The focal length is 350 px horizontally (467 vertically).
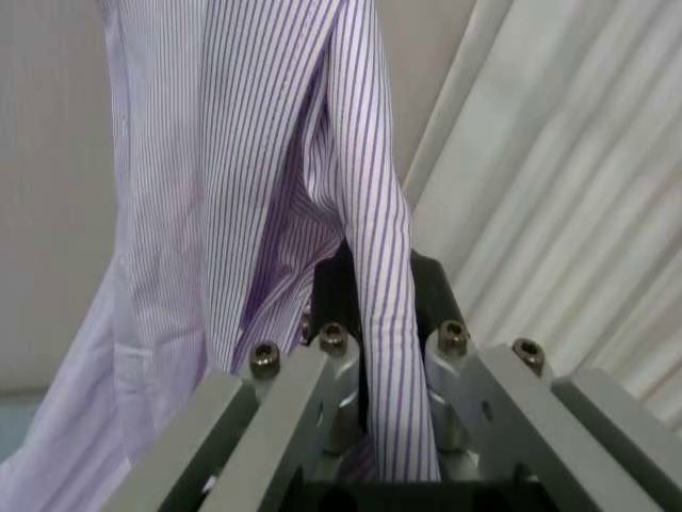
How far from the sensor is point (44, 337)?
16.93 inches

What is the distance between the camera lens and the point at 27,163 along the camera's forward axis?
34.6cm

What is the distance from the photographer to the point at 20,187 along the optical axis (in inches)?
13.88

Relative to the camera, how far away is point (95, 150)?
1.205 feet

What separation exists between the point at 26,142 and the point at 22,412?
29.5 centimetres

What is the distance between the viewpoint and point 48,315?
1.378ft

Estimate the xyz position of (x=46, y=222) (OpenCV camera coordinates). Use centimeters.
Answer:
(-31.9, -2.8, 37.8)

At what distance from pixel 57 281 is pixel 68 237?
4.8 centimetres

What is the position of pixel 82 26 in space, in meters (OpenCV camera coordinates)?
(-0.236, -0.160, 0.319)

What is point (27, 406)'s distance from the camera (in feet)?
1.521

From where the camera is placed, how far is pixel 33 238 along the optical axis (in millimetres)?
378

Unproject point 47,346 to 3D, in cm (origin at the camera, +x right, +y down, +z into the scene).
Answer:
(-36.8, 8.5, 43.6)

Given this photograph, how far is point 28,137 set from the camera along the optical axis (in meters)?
0.338

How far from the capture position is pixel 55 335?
0.434 meters
